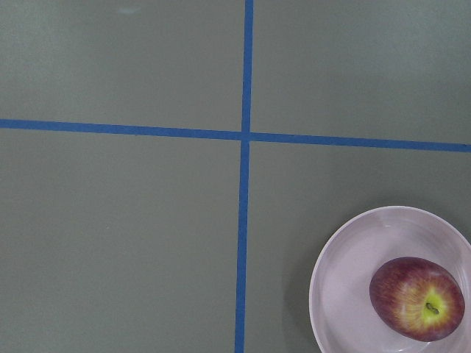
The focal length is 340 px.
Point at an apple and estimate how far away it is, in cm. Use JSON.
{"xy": [416, 296], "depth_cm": 31.5}
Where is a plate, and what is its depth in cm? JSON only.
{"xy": [383, 234], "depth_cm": 38.7}
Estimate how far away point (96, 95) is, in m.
0.383
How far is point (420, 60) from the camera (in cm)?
41.9
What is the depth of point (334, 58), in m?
0.410
